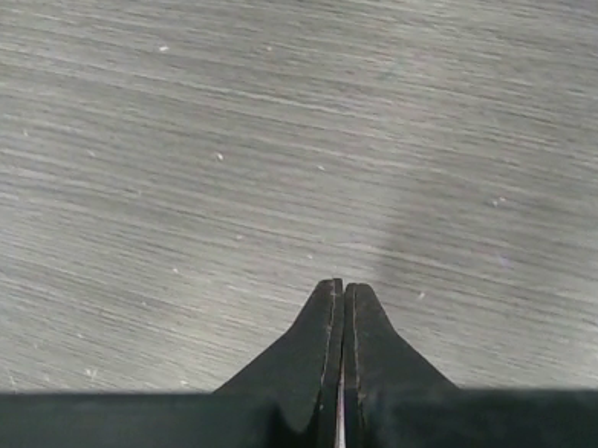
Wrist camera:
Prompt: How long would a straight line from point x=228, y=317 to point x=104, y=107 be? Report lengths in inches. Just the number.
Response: 4.3

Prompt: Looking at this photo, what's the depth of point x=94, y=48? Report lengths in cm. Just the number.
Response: 27.6

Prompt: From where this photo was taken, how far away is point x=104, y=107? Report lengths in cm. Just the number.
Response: 27.5

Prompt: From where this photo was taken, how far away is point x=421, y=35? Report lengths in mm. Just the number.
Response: 236

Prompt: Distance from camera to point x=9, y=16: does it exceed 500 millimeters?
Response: No

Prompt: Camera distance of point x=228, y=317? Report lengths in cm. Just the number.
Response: 26.0

